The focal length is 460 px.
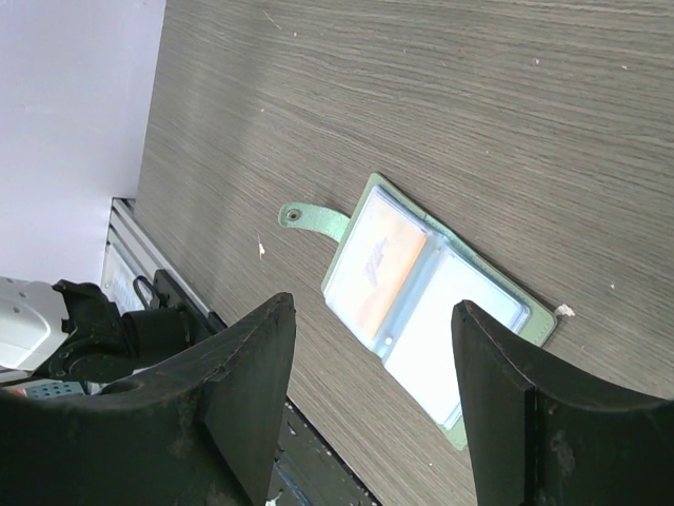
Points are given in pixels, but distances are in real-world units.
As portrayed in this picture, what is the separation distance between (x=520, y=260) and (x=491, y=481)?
166 millimetres

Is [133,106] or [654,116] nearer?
[654,116]

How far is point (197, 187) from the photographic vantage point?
0.528 metres

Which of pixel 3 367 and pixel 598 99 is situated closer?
pixel 598 99

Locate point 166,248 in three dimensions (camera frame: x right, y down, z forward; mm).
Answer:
(-212, -6, 595)

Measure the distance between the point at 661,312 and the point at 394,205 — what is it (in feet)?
0.529

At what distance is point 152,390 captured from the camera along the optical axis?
74 millimetres

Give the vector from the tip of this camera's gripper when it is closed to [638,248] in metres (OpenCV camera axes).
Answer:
(0.127, -0.020, 0.046)

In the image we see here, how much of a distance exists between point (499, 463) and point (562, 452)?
34 mm

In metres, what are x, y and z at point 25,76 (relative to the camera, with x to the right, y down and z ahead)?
(-0.385, -0.220, 0.604)

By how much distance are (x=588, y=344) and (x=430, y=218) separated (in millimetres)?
115

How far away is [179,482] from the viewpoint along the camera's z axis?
0.068 metres

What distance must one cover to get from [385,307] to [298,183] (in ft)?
0.471

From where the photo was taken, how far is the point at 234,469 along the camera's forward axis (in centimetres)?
9.1

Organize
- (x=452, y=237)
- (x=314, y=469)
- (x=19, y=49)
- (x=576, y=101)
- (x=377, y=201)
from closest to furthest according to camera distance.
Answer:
(x=576, y=101) < (x=452, y=237) < (x=377, y=201) < (x=314, y=469) < (x=19, y=49)

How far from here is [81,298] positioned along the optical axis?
45.6cm

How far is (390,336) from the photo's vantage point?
0.296 meters

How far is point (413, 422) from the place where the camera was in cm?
29.8

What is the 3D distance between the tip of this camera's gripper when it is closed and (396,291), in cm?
14.5

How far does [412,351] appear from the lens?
11.19 inches

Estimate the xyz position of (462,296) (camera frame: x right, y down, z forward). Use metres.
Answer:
(0.072, 0.025, 0.256)

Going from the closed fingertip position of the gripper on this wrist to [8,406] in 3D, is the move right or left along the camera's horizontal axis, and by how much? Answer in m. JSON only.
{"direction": "left", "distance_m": 0.040}

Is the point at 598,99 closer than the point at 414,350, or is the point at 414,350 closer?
the point at 598,99

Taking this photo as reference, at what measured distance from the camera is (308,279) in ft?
1.246

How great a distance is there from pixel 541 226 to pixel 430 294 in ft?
0.254

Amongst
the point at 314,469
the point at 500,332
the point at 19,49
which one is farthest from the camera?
the point at 19,49

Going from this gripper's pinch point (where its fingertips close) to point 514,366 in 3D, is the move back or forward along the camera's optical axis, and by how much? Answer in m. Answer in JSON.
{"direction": "back", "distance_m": 0.065}
